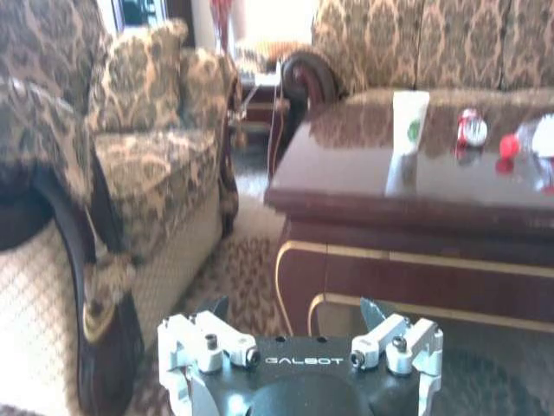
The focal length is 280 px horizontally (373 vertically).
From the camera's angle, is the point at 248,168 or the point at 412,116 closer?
the point at 412,116

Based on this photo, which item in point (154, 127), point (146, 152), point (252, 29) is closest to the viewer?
point (146, 152)

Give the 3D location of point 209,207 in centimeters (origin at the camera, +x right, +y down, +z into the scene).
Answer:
(-29.1, -1.1, 118.6)

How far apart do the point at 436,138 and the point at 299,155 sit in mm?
371

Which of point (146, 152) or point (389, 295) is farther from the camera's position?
point (146, 152)

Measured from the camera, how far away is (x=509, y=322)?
52.1 centimetres

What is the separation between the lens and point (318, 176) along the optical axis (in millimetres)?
548

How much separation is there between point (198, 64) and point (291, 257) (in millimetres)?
903

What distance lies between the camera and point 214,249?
4.390 feet

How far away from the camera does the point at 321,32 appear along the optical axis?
167.1cm

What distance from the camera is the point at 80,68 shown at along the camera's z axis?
46.15 inches

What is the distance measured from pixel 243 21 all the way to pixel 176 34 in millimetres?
1412

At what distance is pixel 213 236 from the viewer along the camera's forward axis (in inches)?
49.33

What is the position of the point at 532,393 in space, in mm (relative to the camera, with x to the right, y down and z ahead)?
(725, 389, 796)

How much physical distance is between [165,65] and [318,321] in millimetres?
974

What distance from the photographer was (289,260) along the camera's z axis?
23.28 inches

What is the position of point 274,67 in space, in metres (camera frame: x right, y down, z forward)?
(-0.028, -0.735, 1.918)

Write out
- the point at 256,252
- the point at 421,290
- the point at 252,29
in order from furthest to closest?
1. the point at 252,29
2. the point at 256,252
3. the point at 421,290

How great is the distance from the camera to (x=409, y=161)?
60.0cm

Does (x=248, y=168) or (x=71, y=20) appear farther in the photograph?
(x=248, y=168)

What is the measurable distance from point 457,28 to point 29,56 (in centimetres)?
229.9

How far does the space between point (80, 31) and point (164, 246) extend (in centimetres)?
87.9

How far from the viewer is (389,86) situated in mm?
1980
